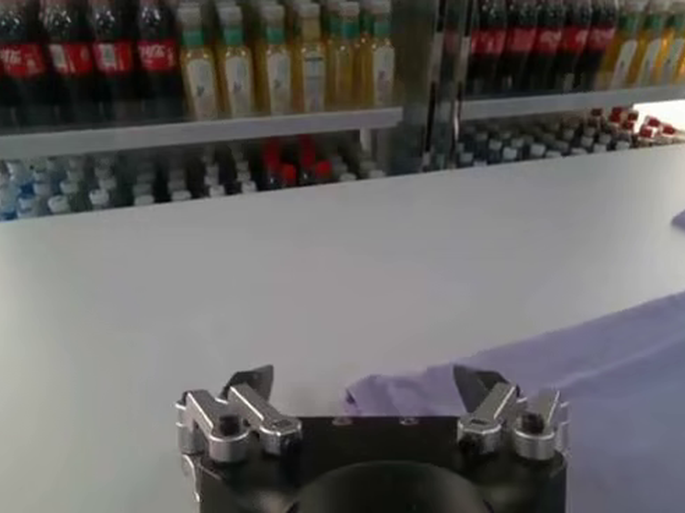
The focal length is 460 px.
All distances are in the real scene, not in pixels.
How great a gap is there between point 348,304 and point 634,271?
218mm

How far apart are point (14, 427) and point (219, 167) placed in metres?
0.903

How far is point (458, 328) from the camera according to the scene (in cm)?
28.3

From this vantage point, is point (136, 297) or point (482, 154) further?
point (482, 154)

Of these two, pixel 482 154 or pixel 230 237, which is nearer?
pixel 230 237

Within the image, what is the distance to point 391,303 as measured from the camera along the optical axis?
0.303m

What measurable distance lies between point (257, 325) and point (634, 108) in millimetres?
1647

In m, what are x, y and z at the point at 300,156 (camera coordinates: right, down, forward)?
(-0.097, -0.229, 1.065)

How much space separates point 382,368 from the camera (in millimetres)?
253

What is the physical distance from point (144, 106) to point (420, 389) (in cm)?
81.4

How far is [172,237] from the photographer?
1.203ft

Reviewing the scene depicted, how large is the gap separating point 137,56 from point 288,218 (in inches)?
23.94

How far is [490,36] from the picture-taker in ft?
3.212

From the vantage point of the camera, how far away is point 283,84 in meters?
0.896

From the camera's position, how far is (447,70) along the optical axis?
34.31 inches

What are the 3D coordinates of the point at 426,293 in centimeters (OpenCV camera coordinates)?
(5.7, 2.5, 31.3)

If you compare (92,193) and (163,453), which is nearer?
(163,453)

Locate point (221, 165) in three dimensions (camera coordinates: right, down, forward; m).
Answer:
(-0.284, -0.213, 1.078)

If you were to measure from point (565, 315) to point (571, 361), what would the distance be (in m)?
0.044

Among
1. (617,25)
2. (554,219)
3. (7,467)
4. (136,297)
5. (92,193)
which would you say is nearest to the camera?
(7,467)

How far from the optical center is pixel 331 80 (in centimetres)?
93.2

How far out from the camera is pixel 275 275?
0.326 metres

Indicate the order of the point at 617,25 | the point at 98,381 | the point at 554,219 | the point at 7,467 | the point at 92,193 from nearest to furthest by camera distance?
1. the point at 7,467
2. the point at 98,381
3. the point at 554,219
4. the point at 92,193
5. the point at 617,25
